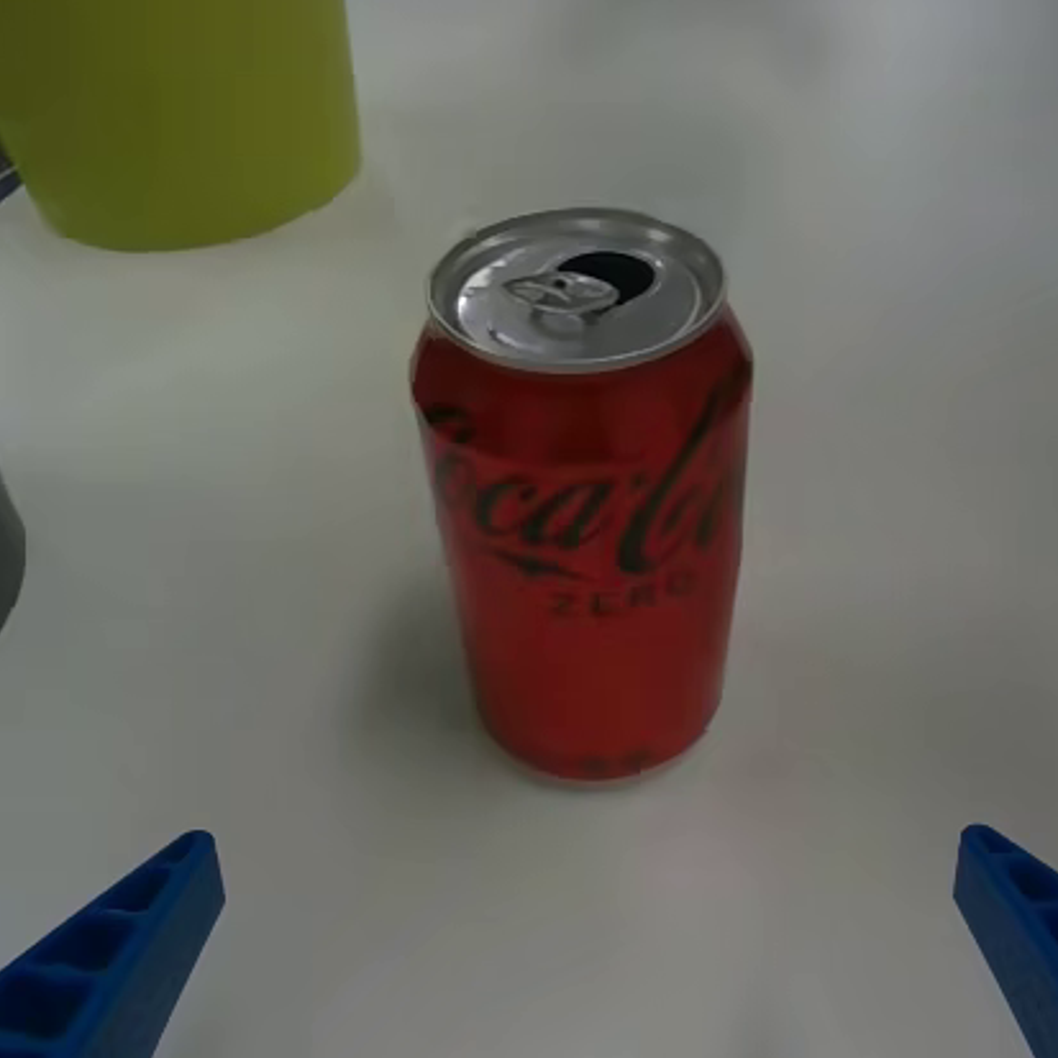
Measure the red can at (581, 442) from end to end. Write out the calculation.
Real size ≈ 12.9 cm
Edge pixels: (581, 211), (581, 780)
Apparent size = 780 - 211 = 569 px
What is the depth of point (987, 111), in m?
0.531
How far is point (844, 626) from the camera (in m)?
0.286
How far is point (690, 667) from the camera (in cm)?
22.7
